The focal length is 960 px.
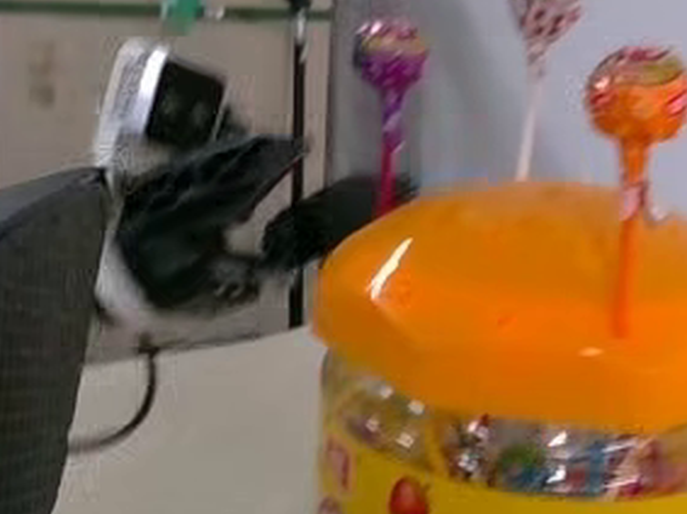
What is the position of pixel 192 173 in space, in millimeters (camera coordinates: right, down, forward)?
(-55, -31, 352)

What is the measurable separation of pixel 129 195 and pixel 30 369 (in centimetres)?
28.9

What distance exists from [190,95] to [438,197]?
0.13 metres

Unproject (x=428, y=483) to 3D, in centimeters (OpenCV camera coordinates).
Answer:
(2.3, 6.1, 26.9)

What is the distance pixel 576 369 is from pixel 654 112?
0.07 meters

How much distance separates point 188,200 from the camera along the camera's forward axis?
0.35 m

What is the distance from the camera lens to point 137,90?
0.39 m

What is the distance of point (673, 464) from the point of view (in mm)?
258

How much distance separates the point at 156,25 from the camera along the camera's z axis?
1055 mm

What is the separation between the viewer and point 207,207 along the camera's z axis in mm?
353

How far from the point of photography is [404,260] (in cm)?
28.5

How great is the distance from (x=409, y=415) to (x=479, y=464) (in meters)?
0.02

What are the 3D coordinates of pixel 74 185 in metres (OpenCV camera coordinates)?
(-0.026, -0.007, 0.094)

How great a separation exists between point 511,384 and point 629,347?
0.03 meters

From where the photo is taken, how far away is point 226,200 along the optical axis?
0.35m

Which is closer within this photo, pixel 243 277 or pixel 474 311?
pixel 474 311

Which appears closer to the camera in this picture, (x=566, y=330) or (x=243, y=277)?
(x=566, y=330)

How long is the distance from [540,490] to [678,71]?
0.12 meters

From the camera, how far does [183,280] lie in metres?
0.36

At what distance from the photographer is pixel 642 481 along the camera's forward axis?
257 mm
